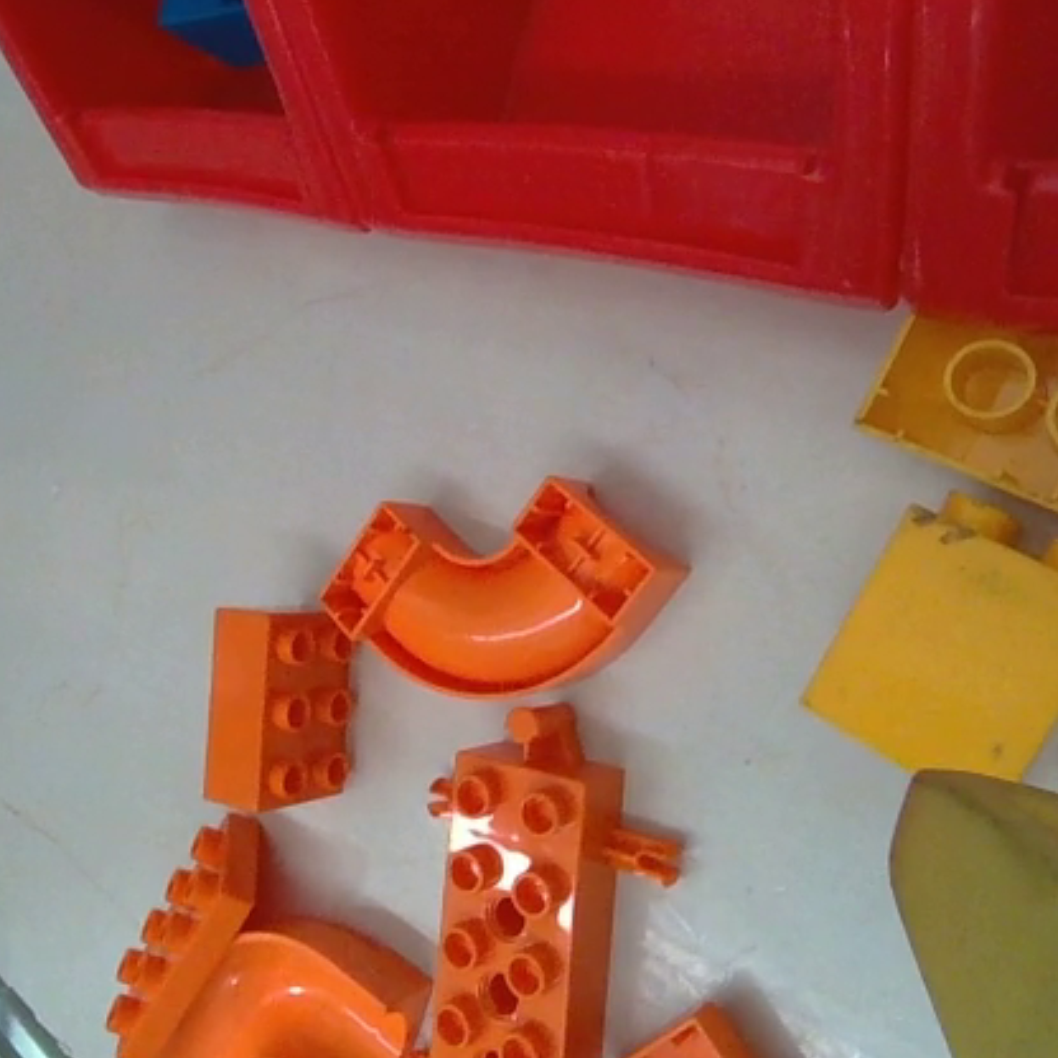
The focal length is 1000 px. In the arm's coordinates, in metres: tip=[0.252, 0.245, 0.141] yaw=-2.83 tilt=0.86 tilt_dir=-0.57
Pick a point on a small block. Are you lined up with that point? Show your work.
Small block: at (283, 708)
Going straight down, the gripper lands at: (790, 716)
Offset right in the picture ≈ -0.110 m
Offset up in the picture ≈ -0.002 m
Picture right, in the arm's axes = (cos(yaw), sin(yaw)) = (cos(-2.83), sin(-2.83)) = (-0.952, -0.307)
Picture up, in the arm's axes = (-sin(yaw), cos(yaw)) = (0.307, -0.952)
Move = offset right × picture right + offset up × picture up = -0.110 × (-0.952, -0.307) + (-0.002) × (0.307, -0.952) = (0.104, 0.036) m
New position = tip + move = (0.252, 0.245) + (0.104, 0.036) = (0.356, 0.281) m
Distance to move = √(0.104² + 0.036²) = 0.110 m
Lined up (within 0.02 m)? 0.110 ≥ 0.02, so no
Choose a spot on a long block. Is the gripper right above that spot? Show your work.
Long block: at (525, 914)
Going straight down, the gripper lands at: (790, 716)
Offset right in the picture ≈ -0.048 m
Offset up in the picture ≈ -0.040 m
Picture right, in the arm's axes = (cos(yaw), sin(yaw)) = (cos(-2.83), sin(-2.83)) = (-0.952, -0.307)
Picture up, in the arm's axes = (-sin(yaw), cos(yaw)) = (0.307, -0.952)
Move = offset right × picture right + offset up × picture up = -0.048 × (-0.952, -0.307) + (-0.040) × (0.307, -0.952) = (0.033, 0.053) m
New position = tip + move = (0.252, 0.245) + (0.033, 0.053) = (0.285, 0.298) m
Distance to move = √(0.033² + 0.053²) = 0.062 m
Lined up (within 0.02 m)? 0.062 ≥ 0.02, so no
